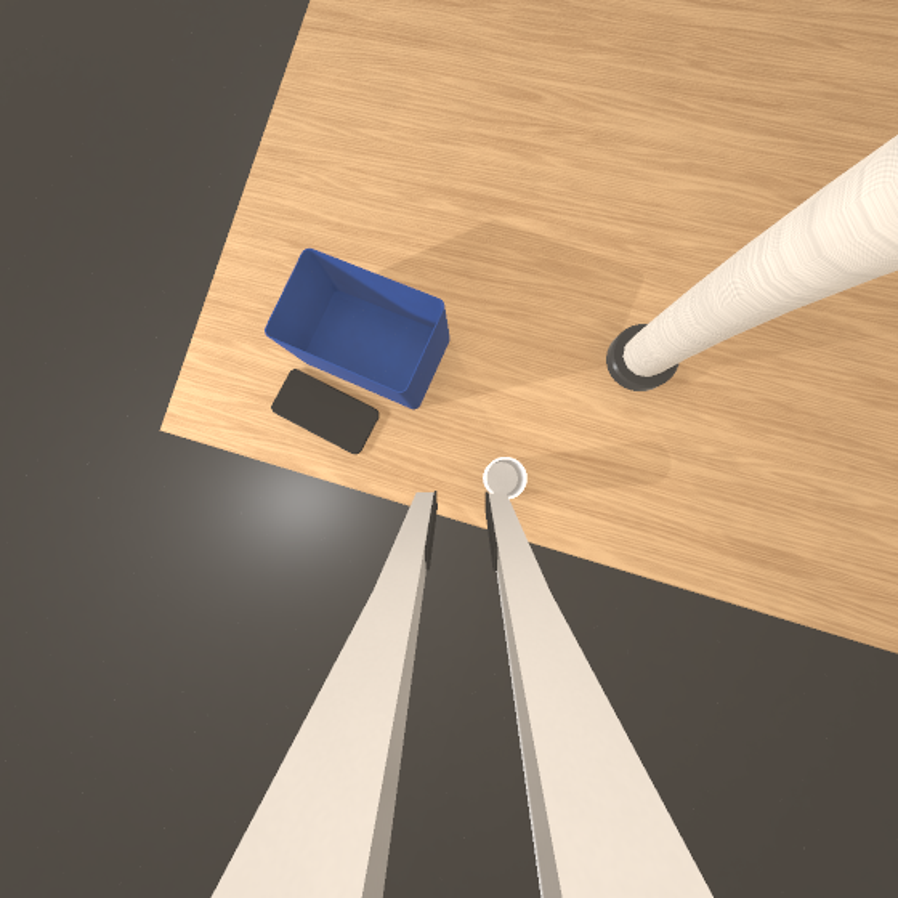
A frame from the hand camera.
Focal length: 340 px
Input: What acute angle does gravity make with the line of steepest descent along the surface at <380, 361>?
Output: about 90 deg
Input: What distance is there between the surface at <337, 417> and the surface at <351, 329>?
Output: about 5.3 inches
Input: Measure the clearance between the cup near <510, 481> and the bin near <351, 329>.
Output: about 5.1 inches
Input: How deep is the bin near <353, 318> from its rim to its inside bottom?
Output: about 3.7 inches
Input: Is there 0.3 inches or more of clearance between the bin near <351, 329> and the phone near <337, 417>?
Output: yes
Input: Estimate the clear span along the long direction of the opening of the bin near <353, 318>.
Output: about 7.6 inches
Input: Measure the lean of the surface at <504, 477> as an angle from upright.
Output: about 90 deg
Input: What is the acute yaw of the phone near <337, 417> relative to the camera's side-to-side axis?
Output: about 27 deg
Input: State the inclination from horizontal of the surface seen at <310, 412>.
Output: about 0 deg
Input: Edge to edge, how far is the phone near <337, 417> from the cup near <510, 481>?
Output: about 6.7 inches
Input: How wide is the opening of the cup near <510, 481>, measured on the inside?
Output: about 1.8 inches
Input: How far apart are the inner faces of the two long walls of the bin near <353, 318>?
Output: about 4.7 inches
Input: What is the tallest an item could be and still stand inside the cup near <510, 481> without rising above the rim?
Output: about 2.4 inches
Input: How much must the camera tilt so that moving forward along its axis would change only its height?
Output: about 7 deg
